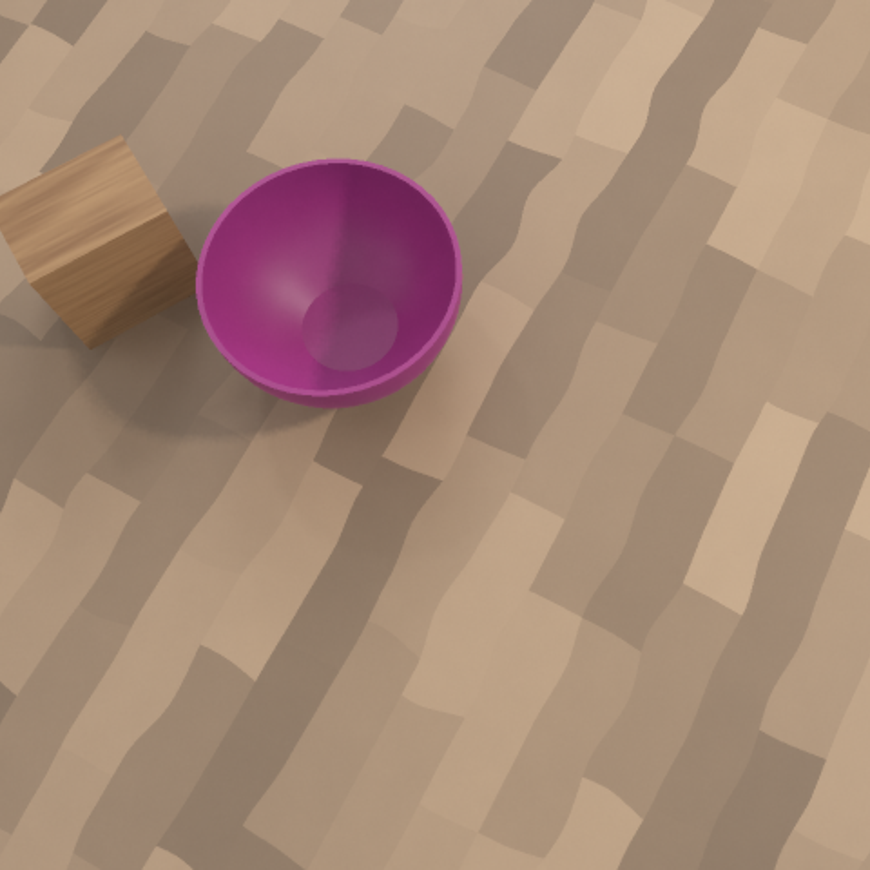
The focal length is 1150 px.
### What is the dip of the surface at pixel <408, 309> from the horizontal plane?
36°

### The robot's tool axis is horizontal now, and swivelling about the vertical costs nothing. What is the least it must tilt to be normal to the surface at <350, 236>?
43°

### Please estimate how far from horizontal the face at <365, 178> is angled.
84°

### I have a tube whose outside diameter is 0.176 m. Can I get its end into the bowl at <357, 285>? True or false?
false

